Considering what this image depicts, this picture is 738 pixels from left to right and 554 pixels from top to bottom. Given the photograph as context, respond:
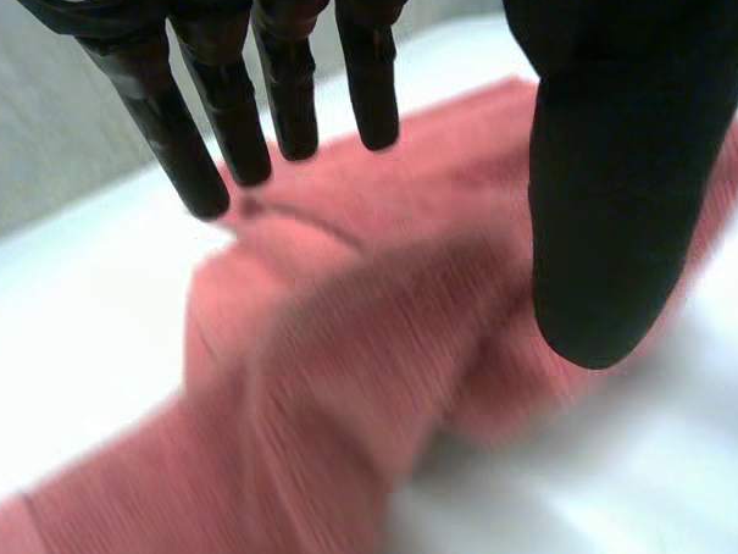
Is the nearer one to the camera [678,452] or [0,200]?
[678,452]

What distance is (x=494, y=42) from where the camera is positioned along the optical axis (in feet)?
2.546

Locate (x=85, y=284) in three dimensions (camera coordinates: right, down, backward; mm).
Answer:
(-274, 8, -464)

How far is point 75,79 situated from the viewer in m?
0.644

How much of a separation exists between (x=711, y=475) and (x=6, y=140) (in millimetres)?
789

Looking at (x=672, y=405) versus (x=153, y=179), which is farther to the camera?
(x=153, y=179)

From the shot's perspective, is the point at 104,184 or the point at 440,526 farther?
the point at 104,184

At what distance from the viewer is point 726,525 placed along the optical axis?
190mm

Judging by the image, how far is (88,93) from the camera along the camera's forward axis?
0.658m

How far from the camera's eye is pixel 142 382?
1.118 ft

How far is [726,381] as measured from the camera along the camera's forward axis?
0.233m

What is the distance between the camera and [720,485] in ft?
0.660

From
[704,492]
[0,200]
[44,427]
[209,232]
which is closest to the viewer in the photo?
[704,492]

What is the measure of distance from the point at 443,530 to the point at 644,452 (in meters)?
0.101

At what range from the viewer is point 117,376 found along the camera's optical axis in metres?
0.347

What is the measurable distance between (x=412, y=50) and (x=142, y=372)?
29.17 inches

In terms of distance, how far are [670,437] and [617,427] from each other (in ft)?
0.073

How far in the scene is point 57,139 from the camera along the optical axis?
652 millimetres

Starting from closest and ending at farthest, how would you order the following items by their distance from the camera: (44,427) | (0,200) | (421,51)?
(44,427) < (0,200) < (421,51)

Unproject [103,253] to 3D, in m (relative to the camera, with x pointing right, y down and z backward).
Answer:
(-0.285, -0.025, -0.514)

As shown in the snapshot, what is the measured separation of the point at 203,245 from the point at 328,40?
542 millimetres

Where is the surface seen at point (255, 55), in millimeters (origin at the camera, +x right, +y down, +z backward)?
(-182, -355, -769)
